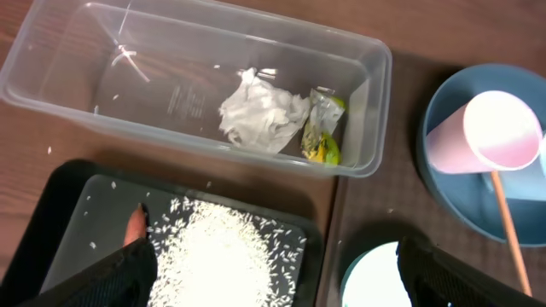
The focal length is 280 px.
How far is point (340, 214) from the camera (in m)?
0.312
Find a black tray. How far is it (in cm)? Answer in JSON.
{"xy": [76, 196], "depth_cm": 29.2}
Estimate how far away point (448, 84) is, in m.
0.317
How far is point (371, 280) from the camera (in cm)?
29.8
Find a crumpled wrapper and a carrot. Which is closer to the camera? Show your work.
Crumpled wrapper: pixel (264, 115), depth ≈ 25.2 cm
Carrot: pixel (136, 226), depth ≈ 27.9 cm
Comparison: 25.2 < 27.9
Closer: crumpled wrapper
